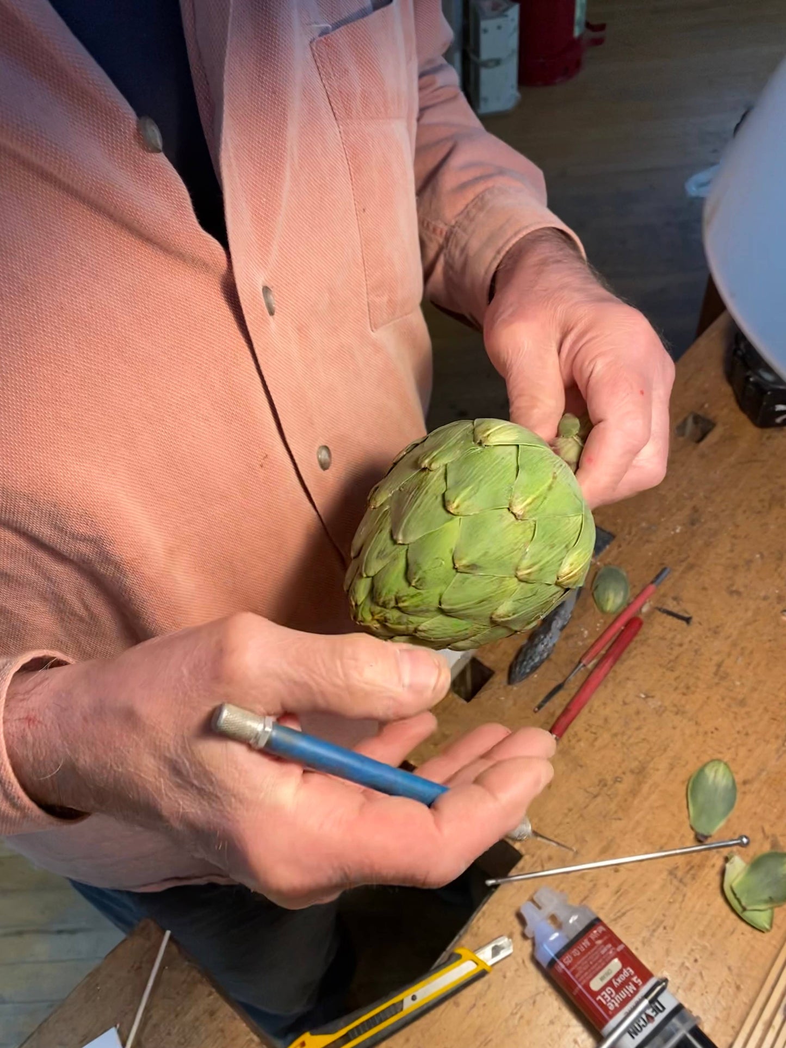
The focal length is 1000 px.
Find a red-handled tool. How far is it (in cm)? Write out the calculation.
Location: (607, 635)
Edges: (536, 712), (670, 568)
Span in the image = sqrt((670 - 536)^2 + (712 - 568)^2) = 197 px
Physical span ≈ 10.8 cm
Distance = focal length * physical span / span in the image = 1000 * 10.8 / 197 = 54.8 cm
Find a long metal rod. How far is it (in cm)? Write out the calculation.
Location: (618, 861)
Edges: (486, 884), (748, 839)
Span in the image = sqrt((748 - 486)^2 + (884 - 839)^2) = 266 px
Physical span ≈ 12.6 cm
Distance = focal length * physical span / span in the image = 1000 * 12.6 / 266 = 47.4 cm
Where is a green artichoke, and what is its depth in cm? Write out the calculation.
Location: (469, 538)
Edges: (353, 617), (569, 469)
Span in the image = sqrt((569 - 353)^2 + (617 - 469)^2) = 262 px
Physical span ≈ 10.6 cm
Distance = focal length * physical span / span in the image = 1000 * 10.6 / 262 = 40.5 cm
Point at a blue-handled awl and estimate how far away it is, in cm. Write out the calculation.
Location: (336, 759)
Edges: (214, 715), (572, 850)
Span in the image = sqrt((572 - 214)^2 + (850 - 715)^2) = 383 px
Physical span ≈ 13.3 cm
Distance = focal length * physical span / span in the image = 1000 * 13.3 / 383 = 34.7 cm
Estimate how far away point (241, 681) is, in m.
0.337
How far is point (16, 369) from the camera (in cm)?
35.9
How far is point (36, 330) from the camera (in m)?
0.359
